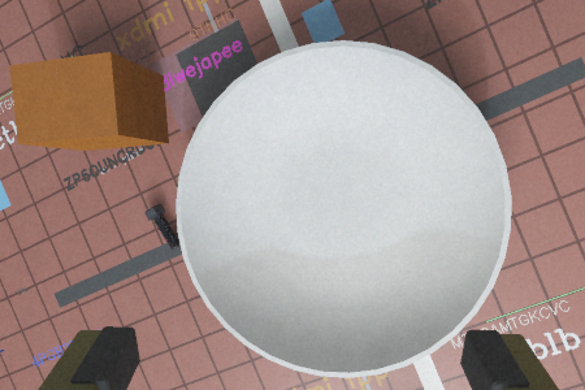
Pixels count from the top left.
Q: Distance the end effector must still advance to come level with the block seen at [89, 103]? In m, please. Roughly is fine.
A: 0.17 m ahead.
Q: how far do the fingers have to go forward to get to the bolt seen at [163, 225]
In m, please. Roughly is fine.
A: It's 0.19 m.
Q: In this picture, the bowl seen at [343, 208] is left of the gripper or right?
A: Confirmed: right.
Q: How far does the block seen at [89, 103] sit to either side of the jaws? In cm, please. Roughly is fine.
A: 12 cm left or so.
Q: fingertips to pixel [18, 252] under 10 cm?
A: no
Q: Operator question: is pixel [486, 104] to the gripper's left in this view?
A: no
